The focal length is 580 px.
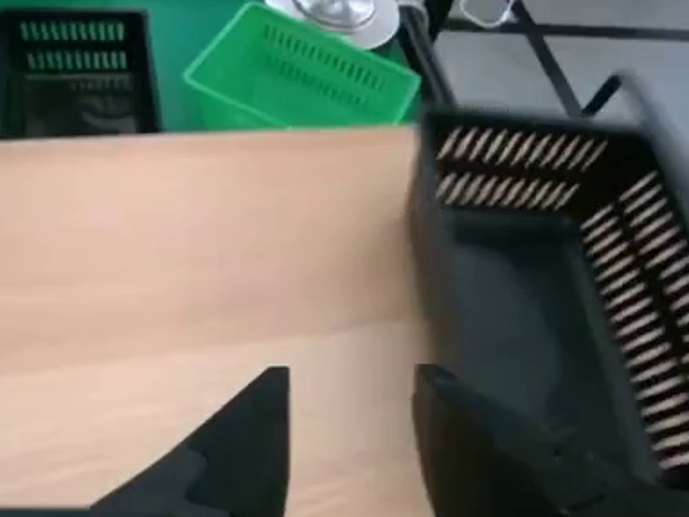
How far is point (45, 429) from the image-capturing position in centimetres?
18.1

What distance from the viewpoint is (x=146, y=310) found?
0.697 ft

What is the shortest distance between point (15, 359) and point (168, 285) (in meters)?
0.06

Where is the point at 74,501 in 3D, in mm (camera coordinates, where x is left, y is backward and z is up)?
(85, -172, -76)

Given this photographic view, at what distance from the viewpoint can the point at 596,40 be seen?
7.325ft

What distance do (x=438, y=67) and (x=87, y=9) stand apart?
0.30 m

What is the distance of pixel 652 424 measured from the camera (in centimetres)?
24.8

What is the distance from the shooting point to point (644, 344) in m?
0.26

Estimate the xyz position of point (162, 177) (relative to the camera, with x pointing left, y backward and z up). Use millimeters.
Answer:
(78, -247, 35)

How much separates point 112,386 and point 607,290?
220 millimetres

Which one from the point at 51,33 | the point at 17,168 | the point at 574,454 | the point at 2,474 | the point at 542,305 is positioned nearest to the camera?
the point at 574,454

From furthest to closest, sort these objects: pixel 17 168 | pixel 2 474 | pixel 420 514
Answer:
1. pixel 17 168
2. pixel 420 514
3. pixel 2 474

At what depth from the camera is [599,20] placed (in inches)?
90.96

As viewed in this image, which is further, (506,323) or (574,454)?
(506,323)

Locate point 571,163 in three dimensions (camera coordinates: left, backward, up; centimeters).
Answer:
(-10.7, -29.0, 4.5)

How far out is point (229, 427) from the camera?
7.5 cm

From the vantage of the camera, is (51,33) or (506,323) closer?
(506,323)

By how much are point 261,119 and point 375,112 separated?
4.79 inches

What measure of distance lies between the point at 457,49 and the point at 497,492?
6.942 feet

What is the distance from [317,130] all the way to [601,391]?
0.17 m

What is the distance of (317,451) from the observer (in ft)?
0.66

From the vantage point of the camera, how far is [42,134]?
419 mm

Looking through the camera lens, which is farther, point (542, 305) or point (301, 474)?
point (542, 305)
